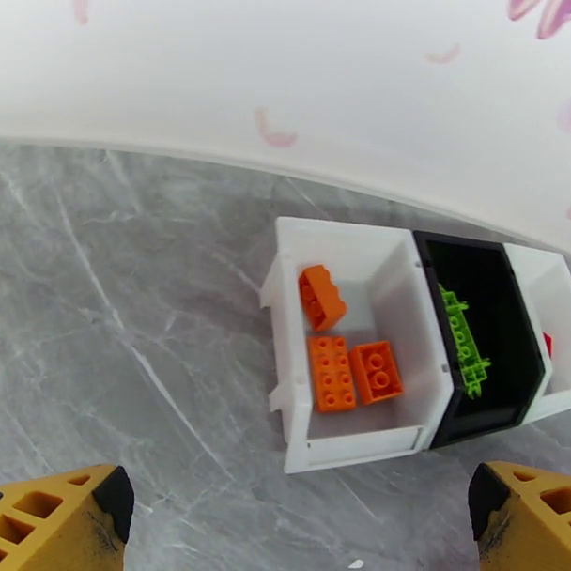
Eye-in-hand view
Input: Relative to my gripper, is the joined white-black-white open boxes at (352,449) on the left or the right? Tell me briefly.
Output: I'd say right.
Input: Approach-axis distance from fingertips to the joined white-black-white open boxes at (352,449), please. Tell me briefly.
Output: Around 13.0 cm to go.
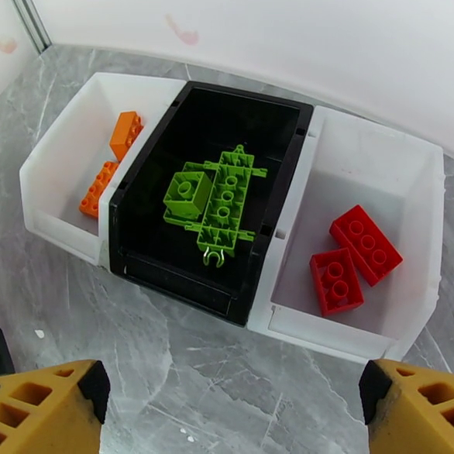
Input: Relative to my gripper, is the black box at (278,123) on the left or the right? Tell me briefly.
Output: I'd say right.
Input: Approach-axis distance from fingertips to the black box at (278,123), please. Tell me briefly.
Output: Around 22.7 cm to go.
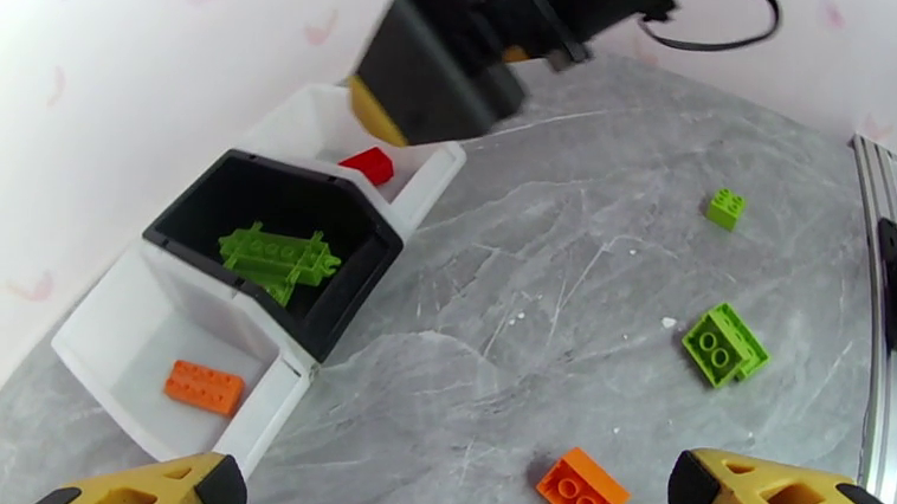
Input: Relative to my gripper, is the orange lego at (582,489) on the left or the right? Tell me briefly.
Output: I'd say right.
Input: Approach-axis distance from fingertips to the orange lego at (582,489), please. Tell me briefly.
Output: Around 10.5 cm to go.
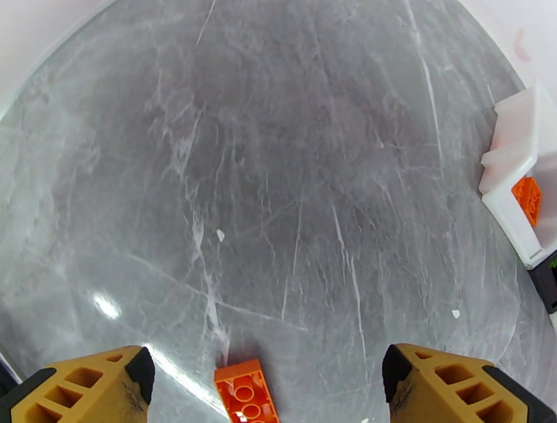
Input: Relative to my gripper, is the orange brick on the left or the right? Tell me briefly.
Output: I'd say left.
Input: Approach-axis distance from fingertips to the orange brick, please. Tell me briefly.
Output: Around 3.6 cm to go.
